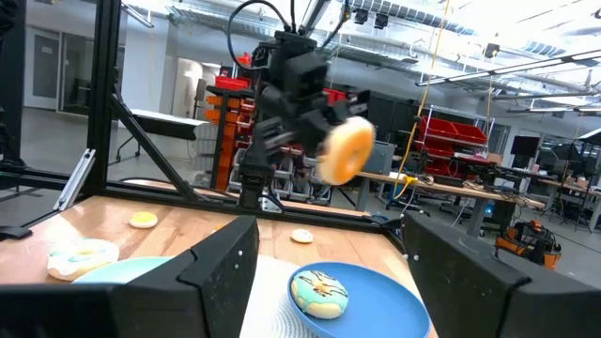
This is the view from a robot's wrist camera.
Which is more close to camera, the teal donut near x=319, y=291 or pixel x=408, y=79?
It looks like the teal donut near x=319, y=291 is nearer.
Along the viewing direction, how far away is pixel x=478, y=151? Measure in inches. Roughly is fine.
Depth: 142in.
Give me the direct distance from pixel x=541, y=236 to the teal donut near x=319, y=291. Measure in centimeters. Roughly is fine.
Roughly 267cm in a straight line.
